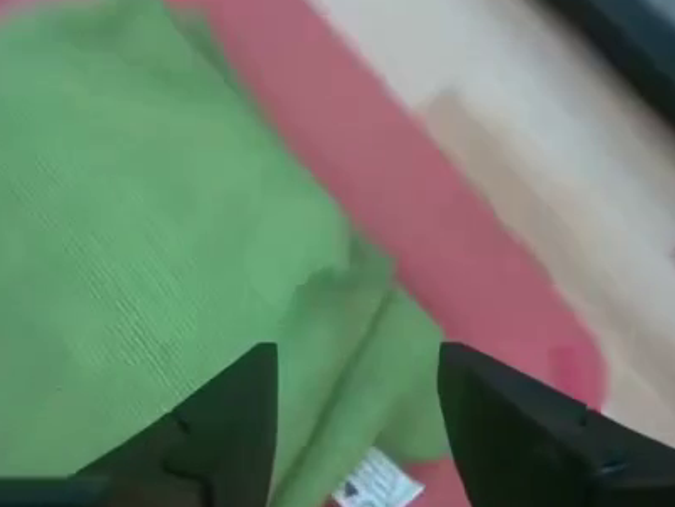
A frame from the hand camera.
Toward the white label, the green towel @ (86, 233) must move in the image in this vertical direction: down.
Horizontal side of the white label where the fingertips appear: left
In image coordinates, the gripper lies on the following side of the green towel @ (86, 233): right.
